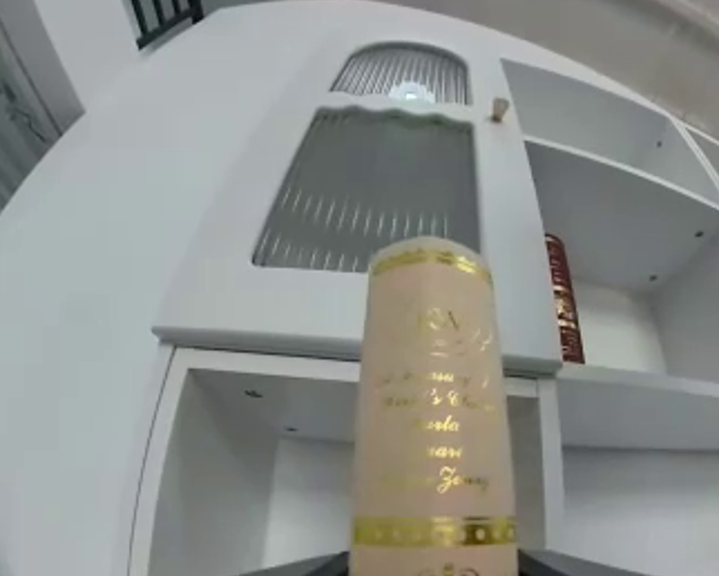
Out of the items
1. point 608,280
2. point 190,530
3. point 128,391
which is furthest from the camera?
point 608,280

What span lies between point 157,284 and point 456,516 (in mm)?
658

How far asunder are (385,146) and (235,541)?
43.5 cm

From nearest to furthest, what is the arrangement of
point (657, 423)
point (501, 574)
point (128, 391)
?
1. point (501, 574)
2. point (657, 423)
3. point (128, 391)

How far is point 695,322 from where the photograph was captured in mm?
408

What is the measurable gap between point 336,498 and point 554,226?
51.3 centimetres

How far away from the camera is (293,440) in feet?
1.392

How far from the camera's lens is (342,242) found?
285mm

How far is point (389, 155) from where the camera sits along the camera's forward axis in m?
0.360

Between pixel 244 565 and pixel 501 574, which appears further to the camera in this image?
pixel 244 565

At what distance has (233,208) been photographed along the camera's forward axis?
11.93 inches

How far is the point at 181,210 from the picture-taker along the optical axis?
0.713 m

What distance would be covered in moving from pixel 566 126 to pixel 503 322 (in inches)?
25.37

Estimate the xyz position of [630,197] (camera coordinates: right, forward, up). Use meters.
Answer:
(0.376, 0.409, 0.157)

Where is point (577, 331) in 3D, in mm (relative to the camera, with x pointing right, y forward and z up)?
(239, 327, -37)

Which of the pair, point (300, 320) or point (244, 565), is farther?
point (244, 565)

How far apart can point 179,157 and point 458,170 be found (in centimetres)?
78.5

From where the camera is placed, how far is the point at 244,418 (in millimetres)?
317

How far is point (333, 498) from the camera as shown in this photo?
14.74 inches

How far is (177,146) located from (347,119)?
704mm

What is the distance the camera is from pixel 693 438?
0.996 feet

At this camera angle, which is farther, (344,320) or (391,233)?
(391,233)

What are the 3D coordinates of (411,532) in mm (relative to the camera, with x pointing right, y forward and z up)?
(10, 58, -51)
